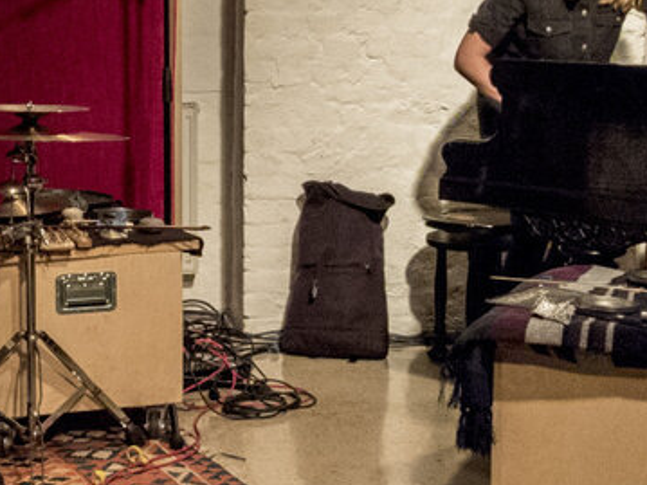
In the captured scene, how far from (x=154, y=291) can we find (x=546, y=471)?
1.34m

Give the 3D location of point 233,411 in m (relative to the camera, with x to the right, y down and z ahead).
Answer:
(-0.27, 0.51, 3.94)

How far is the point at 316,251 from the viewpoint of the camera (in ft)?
15.0

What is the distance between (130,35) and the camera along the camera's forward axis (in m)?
4.24

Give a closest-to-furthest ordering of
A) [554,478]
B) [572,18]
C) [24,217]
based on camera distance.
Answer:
1. [554,478]
2. [24,217]
3. [572,18]

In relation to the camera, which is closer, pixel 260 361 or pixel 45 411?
pixel 45 411

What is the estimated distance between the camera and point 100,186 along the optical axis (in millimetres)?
4303

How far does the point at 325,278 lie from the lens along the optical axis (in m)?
4.57

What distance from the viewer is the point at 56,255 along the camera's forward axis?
137 inches

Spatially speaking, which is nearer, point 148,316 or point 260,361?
point 148,316

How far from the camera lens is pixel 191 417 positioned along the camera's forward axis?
3916mm

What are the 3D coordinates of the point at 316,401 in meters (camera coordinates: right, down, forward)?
(-0.03, 0.49, 4.08)

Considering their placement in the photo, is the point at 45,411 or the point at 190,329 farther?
the point at 190,329

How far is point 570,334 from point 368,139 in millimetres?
2285

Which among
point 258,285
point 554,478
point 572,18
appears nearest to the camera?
point 554,478

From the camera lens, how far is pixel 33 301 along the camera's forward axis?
10.9 ft

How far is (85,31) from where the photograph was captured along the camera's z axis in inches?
166

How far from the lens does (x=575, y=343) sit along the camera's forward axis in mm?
2628

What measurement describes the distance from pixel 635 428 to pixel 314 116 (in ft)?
7.77

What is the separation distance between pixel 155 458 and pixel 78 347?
0.37 meters

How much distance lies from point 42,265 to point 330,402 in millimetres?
1069

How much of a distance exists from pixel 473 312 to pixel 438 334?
0.23 m

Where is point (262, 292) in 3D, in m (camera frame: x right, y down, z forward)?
(-0.23, 0.19, 4.85)
